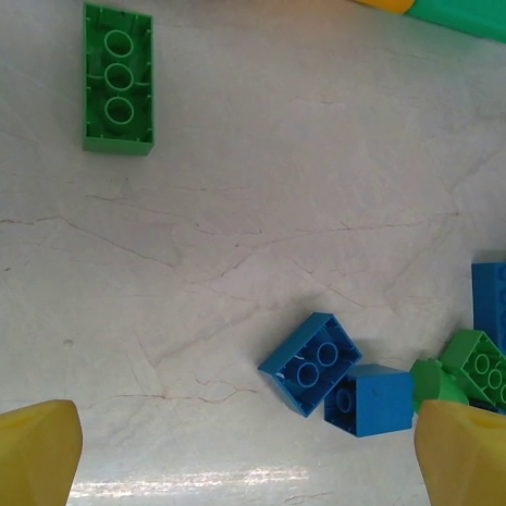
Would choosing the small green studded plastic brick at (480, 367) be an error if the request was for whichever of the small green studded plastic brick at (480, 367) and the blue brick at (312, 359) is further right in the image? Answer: No
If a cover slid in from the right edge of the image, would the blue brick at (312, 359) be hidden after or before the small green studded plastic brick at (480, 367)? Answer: After
